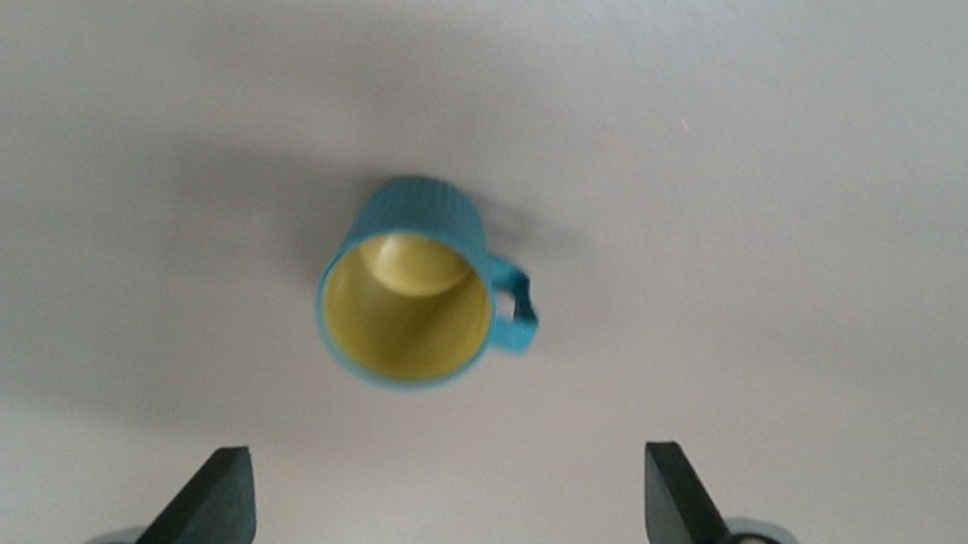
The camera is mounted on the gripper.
### how far is the cup @ <411, 287> in front of gripper along the direction its pointing
In m, please. Digits only.
0.233

### gripper has to go right for the cup @ <411, 287>?
No.

